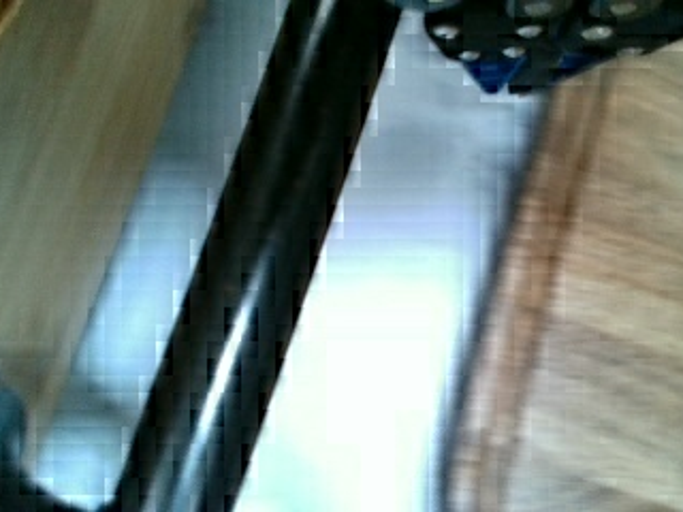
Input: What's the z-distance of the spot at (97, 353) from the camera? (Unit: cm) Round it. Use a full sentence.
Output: Measured from the camera, the spot at (97, 353) is 21 centimeters away.
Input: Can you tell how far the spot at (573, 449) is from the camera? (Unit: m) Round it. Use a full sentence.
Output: From the viewpoint of this photo, the spot at (573, 449) is 0.18 meters away.
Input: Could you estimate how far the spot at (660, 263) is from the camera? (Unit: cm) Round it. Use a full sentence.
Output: The spot at (660, 263) sits 19 centimeters from the camera.
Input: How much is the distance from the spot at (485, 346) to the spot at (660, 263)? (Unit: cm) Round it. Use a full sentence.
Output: The direct distance between the spot at (485, 346) and the spot at (660, 263) works out to 6 centimeters.
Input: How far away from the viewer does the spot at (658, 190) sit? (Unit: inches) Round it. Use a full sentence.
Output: The spot at (658, 190) sits 8 inches from the camera.
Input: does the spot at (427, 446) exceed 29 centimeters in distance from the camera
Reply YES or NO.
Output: NO
